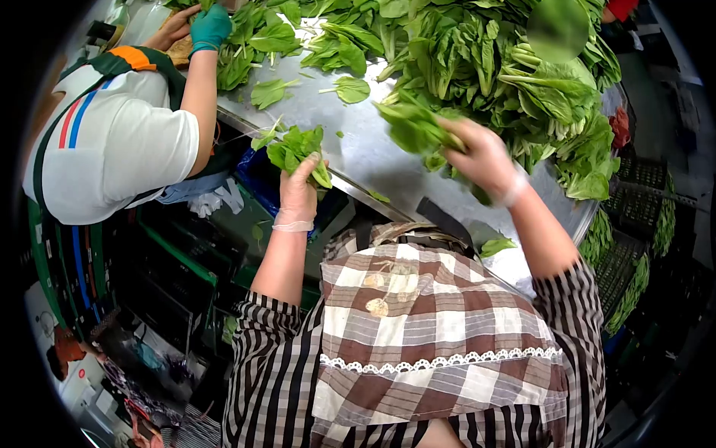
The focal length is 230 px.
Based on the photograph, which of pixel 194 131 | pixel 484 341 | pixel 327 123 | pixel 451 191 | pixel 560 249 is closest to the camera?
pixel 484 341

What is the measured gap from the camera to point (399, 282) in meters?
0.24

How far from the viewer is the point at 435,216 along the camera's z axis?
0.36m

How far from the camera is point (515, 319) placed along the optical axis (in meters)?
0.17

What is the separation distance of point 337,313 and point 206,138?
0.33m

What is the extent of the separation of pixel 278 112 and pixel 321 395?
0.49 m

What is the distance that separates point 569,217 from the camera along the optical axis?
0.51 metres

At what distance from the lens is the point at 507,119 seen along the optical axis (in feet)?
1.08

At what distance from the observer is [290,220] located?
0.37 meters

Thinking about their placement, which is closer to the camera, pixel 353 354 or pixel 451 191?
pixel 353 354

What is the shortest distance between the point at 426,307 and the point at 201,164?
38.3cm

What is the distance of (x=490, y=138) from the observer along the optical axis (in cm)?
26.1

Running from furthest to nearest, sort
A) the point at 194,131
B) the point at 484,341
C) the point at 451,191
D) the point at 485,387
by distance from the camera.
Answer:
the point at 451,191, the point at 194,131, the point at 484,341, the point at 485,387

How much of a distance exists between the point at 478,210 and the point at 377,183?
0.27m

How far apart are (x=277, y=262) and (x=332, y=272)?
13.5cm

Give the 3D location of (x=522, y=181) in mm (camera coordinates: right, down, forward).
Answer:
(226, -60, 261)

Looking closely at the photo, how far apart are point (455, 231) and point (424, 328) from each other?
8.27 inches

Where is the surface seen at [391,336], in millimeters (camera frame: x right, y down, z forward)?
(28, 97, 184)

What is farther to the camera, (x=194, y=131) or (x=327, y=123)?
(x=327, y=123)

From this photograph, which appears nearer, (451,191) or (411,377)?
(411,377)

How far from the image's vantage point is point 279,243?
0.36m

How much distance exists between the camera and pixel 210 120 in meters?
0.30

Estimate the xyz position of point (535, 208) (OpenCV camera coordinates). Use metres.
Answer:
(0.243, -0.023, 0.252)
